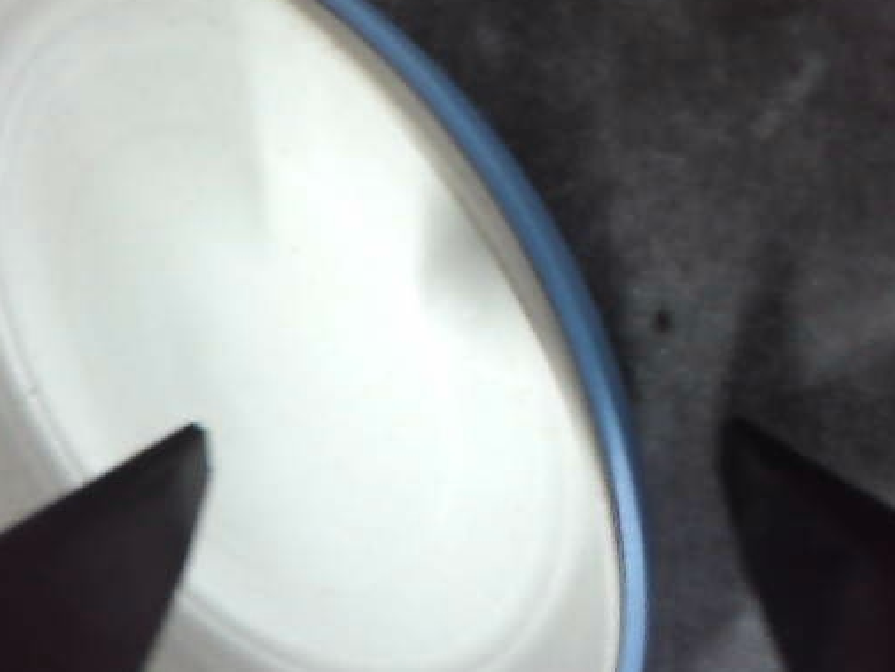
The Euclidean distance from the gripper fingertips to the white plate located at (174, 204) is 3.8in.
